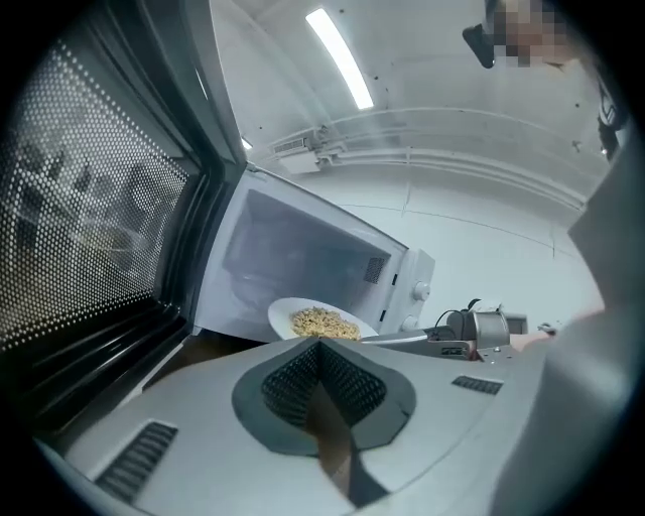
Operator: Using depth, how far is the surface at (328, 134) from the surface at (208, 136)? Tell me briefly.
Robot: It's about 127.7 inches.
Operator: Find the real distance, not the image one, between the surface at (438, 236) and the plate at (286, 314). Tell me briefly.
Robot: That's roughly 91.7 inches.
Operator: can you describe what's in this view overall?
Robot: a wide fisheye view shows a white microwave with its door swung open and a white dish of small tan pieces by the opening. a grey gripper body with dark textured pads fills the bottom of the view. behind it are white walls and a ceiling with a bright strip light, and a person's blurred-out face is at the top right.
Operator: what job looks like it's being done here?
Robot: moving a dish of food into or out of a microwave
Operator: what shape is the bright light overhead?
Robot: it's a long, thin rectangular strip.
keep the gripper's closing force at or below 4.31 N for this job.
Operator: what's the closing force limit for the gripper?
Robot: the closing force limit is 4.31 N.
Operator: Quick sanity check: the surface at (208, 136) more than 7.1 inches out from the camera? True or false?
Robot: False
Operator: If you stretched a string from the surface at (251, 140) straight to the surface at (320, 165), how long would it be? Tell me briefly.
Robot: Around 79.4 inches.
